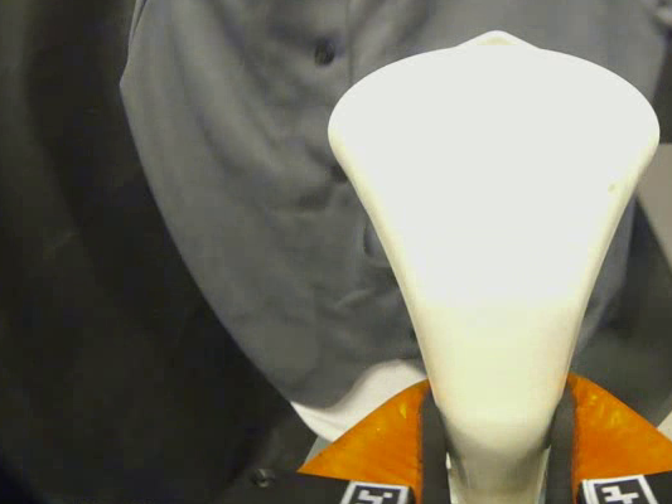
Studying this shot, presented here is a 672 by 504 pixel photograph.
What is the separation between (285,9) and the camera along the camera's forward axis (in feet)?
0.80

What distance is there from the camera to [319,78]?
0.27 metres

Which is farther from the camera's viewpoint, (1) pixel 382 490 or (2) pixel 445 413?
(2) pixel 445 413

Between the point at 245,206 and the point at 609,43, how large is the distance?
323 millimetres

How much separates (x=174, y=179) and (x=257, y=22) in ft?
0.56

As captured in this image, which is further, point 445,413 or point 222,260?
point 222,260

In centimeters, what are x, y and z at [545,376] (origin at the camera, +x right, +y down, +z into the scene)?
(5.0, 3.8, 9.1)

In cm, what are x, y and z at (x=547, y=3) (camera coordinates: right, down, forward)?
(11.9, -18.5, 19.3)

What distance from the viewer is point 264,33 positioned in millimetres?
259

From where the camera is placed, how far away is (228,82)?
28.7 centimetres

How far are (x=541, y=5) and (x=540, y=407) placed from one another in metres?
0.26

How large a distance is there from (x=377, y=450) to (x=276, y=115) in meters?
0.27

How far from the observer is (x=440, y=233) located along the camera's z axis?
0.09 meters

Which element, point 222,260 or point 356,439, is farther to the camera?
point 222,260

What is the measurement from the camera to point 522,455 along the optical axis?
95mm

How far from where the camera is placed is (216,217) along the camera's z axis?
37.5 centimetres

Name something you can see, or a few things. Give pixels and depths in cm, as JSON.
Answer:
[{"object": "garment steamer", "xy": [493, 183], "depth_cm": 8.7}]

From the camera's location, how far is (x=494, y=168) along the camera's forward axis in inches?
3.40
